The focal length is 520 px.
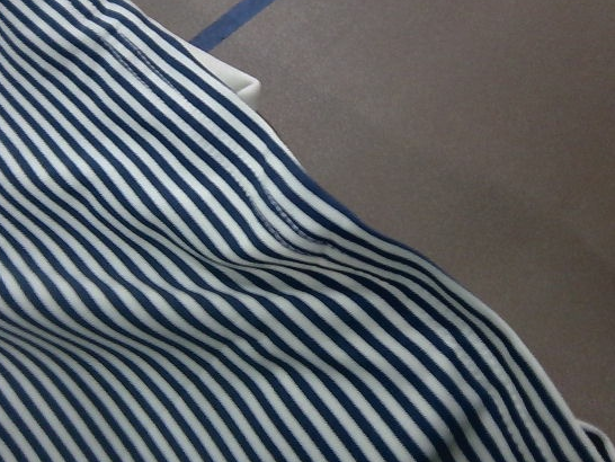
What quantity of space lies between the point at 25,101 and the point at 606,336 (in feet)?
0.742

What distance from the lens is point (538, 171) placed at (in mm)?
183

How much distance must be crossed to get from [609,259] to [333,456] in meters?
0.110

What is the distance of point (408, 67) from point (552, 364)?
0.118 meters

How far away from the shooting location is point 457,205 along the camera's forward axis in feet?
0.602

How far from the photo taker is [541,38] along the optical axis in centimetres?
19.6

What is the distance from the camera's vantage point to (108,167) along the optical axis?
0.604 ft

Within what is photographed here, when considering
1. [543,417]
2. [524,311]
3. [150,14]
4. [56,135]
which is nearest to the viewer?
[543,417]

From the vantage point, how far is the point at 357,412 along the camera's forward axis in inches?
6.15

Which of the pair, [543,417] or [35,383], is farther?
[35,383]

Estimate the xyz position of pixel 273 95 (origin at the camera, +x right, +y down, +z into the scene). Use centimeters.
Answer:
(-1.4, -5.4, 20.5)

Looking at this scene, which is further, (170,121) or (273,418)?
(170,121)

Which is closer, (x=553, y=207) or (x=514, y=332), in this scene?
(x=514, y=332)

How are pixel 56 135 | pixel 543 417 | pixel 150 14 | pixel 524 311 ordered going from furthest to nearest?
pixel 150 14 > pixel 56 135 > pixel 524 311 > pixel 543 417

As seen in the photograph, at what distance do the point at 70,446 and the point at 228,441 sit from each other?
0.177 ft

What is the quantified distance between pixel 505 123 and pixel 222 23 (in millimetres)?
121

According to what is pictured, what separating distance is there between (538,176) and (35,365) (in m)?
0.187

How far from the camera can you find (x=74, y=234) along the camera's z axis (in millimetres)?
187

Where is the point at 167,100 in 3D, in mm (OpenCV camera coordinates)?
(-51, -47, 188)

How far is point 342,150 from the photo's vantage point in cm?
19.5

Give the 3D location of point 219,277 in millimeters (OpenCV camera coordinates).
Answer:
(-29, 15, 173)

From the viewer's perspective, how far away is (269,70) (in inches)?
8.19

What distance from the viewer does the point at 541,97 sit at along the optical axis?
0.190 meters
